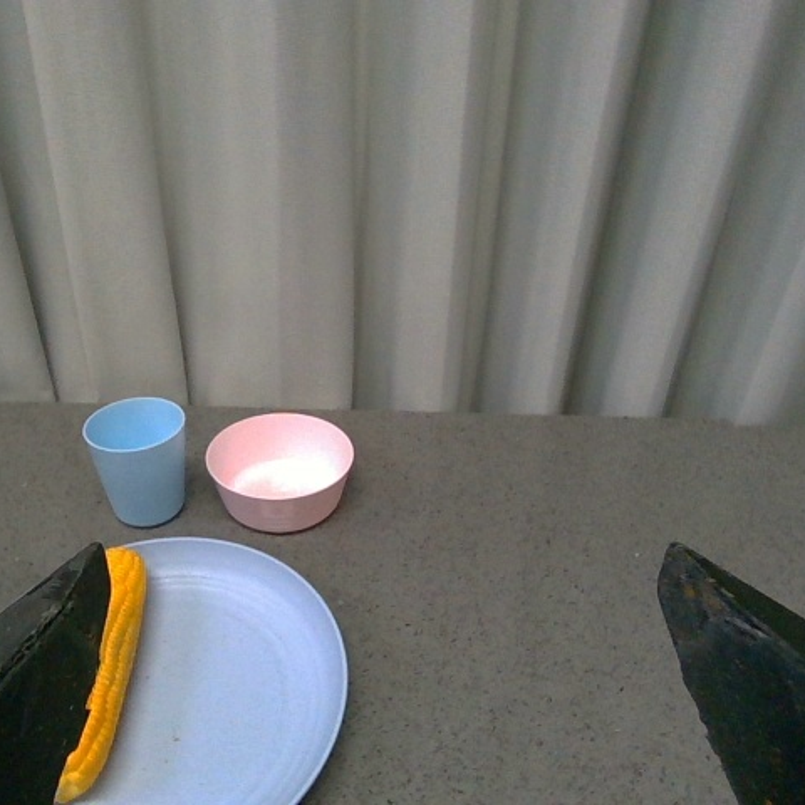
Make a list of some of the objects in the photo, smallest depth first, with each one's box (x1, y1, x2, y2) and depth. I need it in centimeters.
- white plate: [80, 537, 347, 805]; 39.6 cm
- blue cup: [82, 397, 186, 527]; 54.8 cm
- pink bowl: [206, 413, 354, 533]; 58.5 cm

